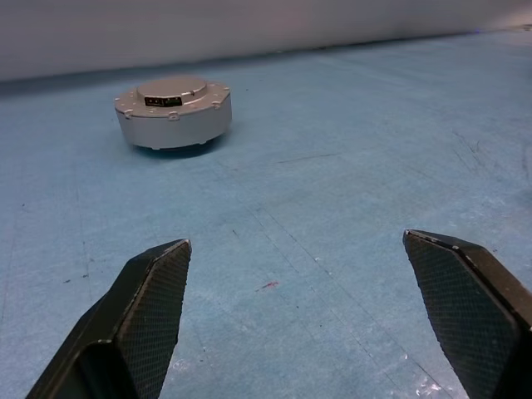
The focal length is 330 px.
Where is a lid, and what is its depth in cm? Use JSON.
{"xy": [172, 87], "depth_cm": 26.5}
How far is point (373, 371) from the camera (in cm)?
12.3
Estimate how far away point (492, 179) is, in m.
0.231
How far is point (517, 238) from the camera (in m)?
0.179
